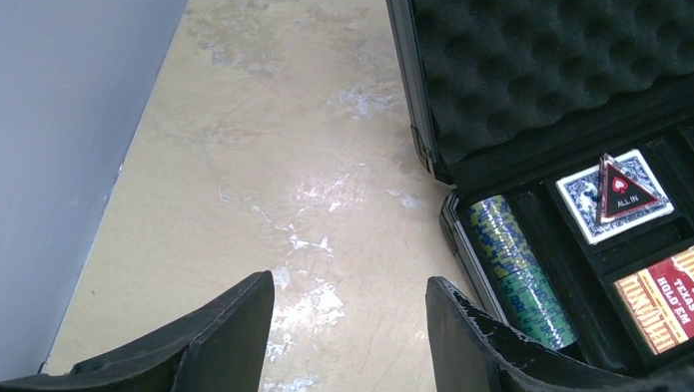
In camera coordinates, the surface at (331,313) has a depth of 38.6 cm.
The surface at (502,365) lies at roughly 7.0 cm from the camera.
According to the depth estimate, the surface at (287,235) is 41.3 cm from the camera.
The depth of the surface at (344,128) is 44.8 cm.
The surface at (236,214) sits 42.2 cm from the camera.
